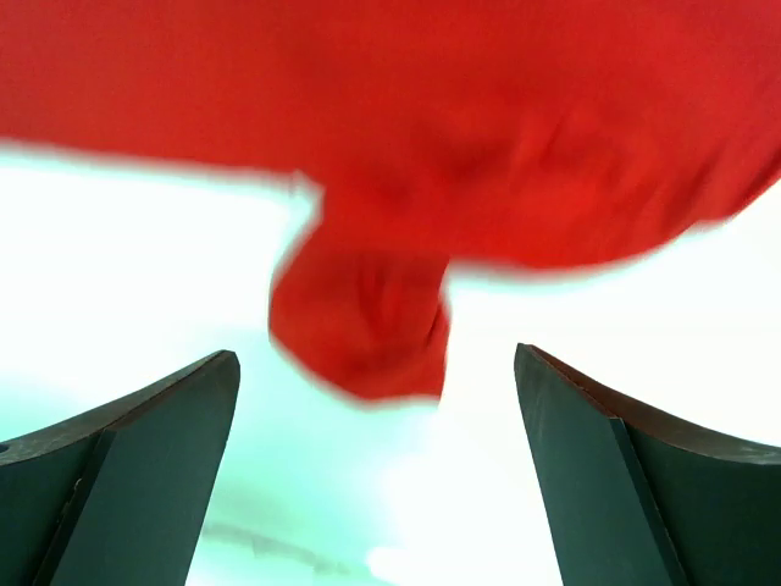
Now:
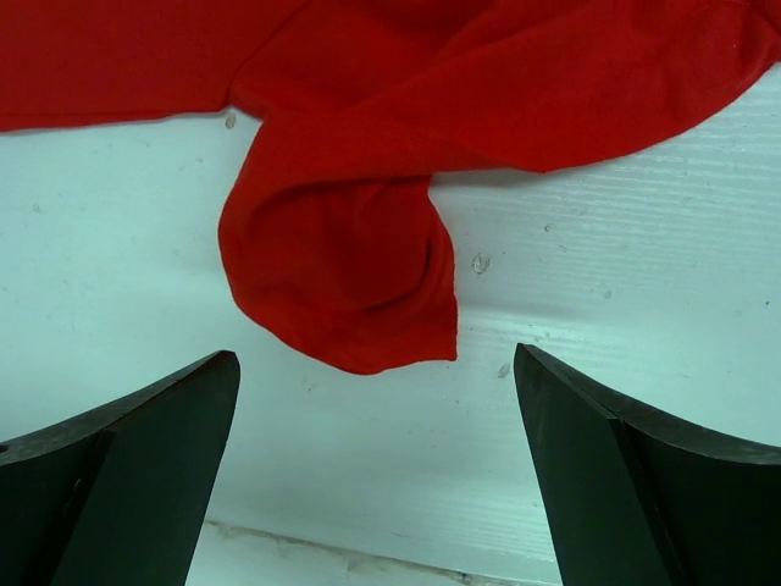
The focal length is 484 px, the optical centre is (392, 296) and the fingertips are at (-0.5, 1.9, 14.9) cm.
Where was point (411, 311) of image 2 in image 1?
[414, 358]
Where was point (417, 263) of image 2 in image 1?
[426, 322]
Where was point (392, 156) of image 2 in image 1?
[423, 241]
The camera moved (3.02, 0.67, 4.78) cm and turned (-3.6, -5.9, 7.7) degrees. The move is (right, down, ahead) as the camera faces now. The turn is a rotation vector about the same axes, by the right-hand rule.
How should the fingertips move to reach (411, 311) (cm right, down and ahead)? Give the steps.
Match in image 1: (414, 358)
Lens distortion: small
With the camera's turn undone = (414, 358) rotated by (3.6, 5.9, -7.7) degrees = (470, 321)
Shift in x = 470 − 411 = 59 px
Pixels from centre = 470 − 392 = 78 px
Depth = (focal length × move right − pixels from centre × move ahead) / shift = (484 × 3.02 − 78 × 4.78) / 59 = (1461.68 − 372.84) / 59 = 1088.84 / 59 = 18.5 cm
Right of the camera = (x − centre x) × depth / focal length = (411 − 392) × 18.5 / 484 = 0.7 cm
Down from the camera = (y − centre y) × depth / focal length = (311 − 296) × 18.5 / 484 = 0.6 cm
Offset = (right, down, depth) − fingertips = (0.7, 0.6, 18.5) − (-0.5, 1.9, 14.9) = (1.2, -1.3, 3.6) cm
Between the fingers? no
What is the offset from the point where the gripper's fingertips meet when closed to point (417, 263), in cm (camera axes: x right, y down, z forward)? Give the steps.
Match in image 1: (426, 322)
Lens distortion: small
With the camera's turn undone = (426, 322) rotated by (3.6, 5.9, -7.7) degrees = (478, 284)
Shift in x = 478 − 417 = 61 px
Pixels from centre = 478 − 392 = 86 px
Depth = (focal length × move right − pixels from centre × move ahead) / shift = (484 × 3.02 − 86 × 4.78) / 61 = (1461.68 − 411.08) / 61 = 1050.6 / 61 = 17.2 cm
Right of the camera = (x − centre x) × depth / focal length = (417 − 392) × 17.2 / 484 = 0.9 cm
Down from the camera = (y − centre y) × depth / focal length = (263 − 296) × 17.2 / 484 = -1.2 cm
Offset = (right, down, depth) − fingertips = (0.9, -1.2, 17.2) − (-0.5, 1.9, 14.9) = (1.4, -3.1, 2.3) cm
Between the fingers? no
